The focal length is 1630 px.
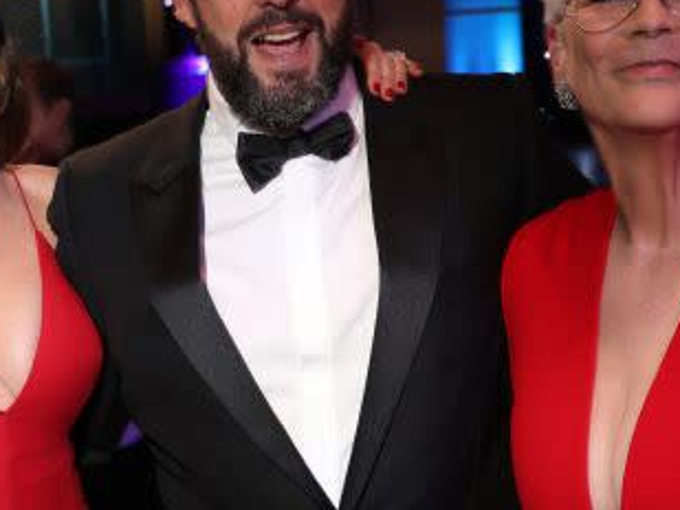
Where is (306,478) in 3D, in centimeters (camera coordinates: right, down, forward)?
(-4, 26, 188)

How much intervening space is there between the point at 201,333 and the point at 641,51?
62 cm

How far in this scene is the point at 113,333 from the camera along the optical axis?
2033mm

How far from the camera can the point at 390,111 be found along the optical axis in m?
2.09

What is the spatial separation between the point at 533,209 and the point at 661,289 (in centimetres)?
37

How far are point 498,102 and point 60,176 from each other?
0.59m

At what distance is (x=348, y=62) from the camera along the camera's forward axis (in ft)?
6.98

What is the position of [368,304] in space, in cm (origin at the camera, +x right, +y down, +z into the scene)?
(3, 6, 198)

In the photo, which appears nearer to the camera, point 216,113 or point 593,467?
point 593,467

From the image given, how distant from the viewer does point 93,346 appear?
7.13 ft

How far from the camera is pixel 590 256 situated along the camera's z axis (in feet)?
5.90

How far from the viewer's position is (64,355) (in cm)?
214

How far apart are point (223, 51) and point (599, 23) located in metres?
0.56

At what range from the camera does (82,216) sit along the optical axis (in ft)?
6.95

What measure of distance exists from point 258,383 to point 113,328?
22 centimetres

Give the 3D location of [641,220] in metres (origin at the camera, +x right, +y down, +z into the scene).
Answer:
(0.32, -0.04, 1.76)

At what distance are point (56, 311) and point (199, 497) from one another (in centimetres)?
37

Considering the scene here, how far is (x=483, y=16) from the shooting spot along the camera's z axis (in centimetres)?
1069

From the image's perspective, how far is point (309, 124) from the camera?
2051mm
